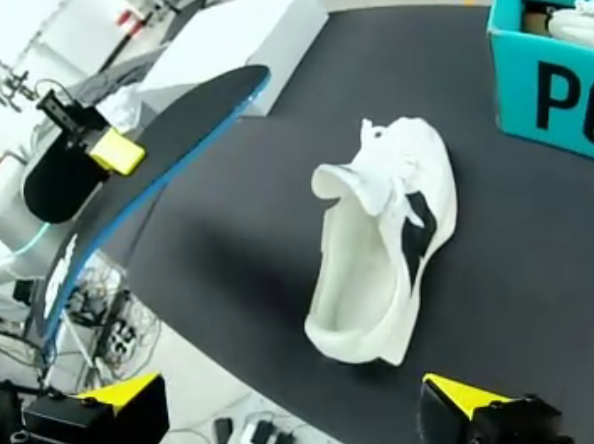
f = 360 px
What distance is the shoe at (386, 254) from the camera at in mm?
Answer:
about 318 mm
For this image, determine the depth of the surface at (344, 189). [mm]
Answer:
about 306 mm
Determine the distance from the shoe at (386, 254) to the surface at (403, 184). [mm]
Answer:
about 72 mm
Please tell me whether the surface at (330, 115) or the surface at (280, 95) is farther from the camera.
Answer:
the surface at (280, 95)
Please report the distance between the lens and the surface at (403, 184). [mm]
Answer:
about 334 mm
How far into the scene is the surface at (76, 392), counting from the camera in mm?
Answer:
about 1624 mm
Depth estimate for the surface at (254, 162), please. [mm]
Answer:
about 580 mm
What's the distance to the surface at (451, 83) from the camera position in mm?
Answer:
about 456 mm
